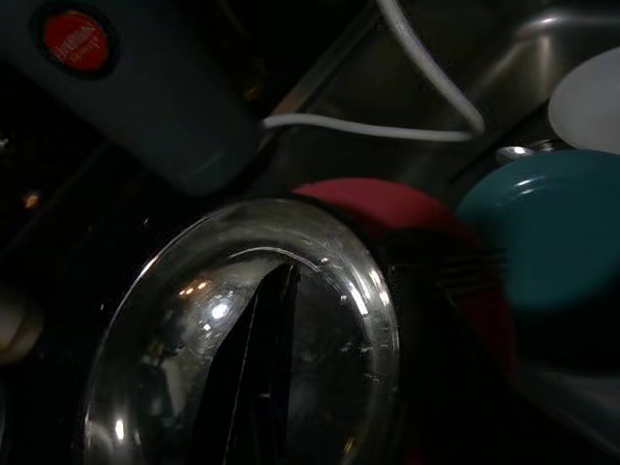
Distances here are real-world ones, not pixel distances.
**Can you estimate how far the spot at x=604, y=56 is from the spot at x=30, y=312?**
The actual distance between the spot at x=30, y=312 and the spot at x=604, y=56 is close to 62.5 centimetres.

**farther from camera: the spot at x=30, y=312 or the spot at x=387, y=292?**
Between the spot at x=387, y=292 and the spot at x=30, y=312, the one that lies farther from the camera is the spot at x=30, y=312.

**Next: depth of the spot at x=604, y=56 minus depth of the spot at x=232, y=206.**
The additional distance from the camera to the spot at x=604, y=56, beyond the spot at x=232, y=206, is 25.5 centimetres.

